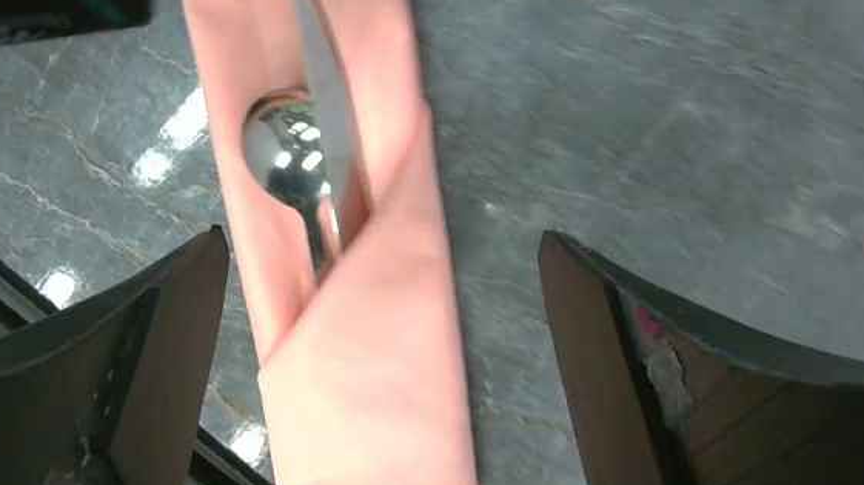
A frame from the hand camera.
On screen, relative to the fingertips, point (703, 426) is lower.
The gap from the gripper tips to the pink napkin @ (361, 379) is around 0.11 m.
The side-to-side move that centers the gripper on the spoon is 0.04 m to the left.
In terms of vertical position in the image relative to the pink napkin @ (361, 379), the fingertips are further up.
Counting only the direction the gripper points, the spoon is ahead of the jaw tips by 0.07 m.
